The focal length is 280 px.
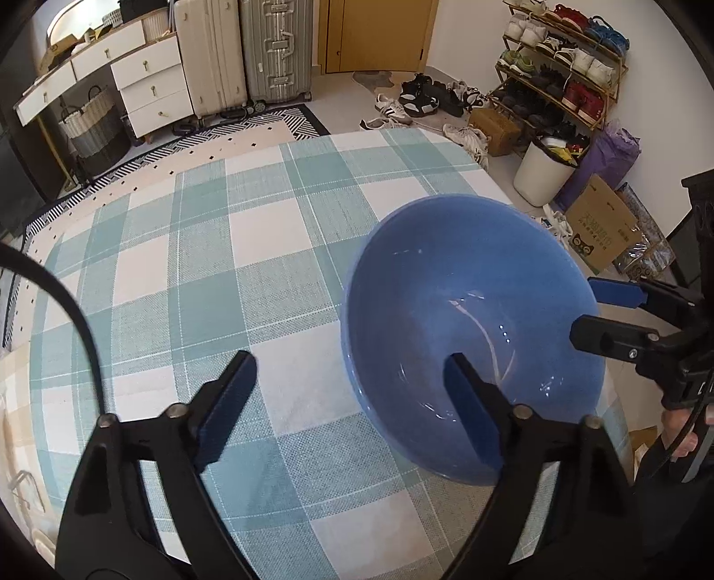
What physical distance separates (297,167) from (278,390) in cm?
34.5

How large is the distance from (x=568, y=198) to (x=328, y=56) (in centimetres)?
230.4

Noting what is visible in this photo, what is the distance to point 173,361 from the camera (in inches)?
9.97

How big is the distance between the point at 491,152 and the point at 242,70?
5.724ft

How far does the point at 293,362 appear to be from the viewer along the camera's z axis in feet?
0.890

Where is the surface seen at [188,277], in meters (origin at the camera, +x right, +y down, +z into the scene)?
(-0.203, 0.001, 0.309)

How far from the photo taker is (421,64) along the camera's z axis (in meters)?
2.243

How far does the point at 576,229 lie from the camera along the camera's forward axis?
1.161 m

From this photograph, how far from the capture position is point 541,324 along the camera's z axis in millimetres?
218

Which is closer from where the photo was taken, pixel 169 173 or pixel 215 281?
pixel 215 281

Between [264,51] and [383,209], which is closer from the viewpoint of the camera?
[383,209]

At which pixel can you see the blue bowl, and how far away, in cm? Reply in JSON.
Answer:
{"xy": [468, 321], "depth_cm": 25.6}

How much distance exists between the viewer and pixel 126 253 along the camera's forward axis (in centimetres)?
31.5

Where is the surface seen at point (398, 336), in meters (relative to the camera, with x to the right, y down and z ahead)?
(0.046, 0.053, 0.234)

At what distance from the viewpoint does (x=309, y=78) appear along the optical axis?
1.545m

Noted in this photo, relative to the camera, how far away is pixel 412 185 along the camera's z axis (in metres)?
0.429

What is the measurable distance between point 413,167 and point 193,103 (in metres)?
1.715

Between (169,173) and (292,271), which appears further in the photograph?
(169,173)
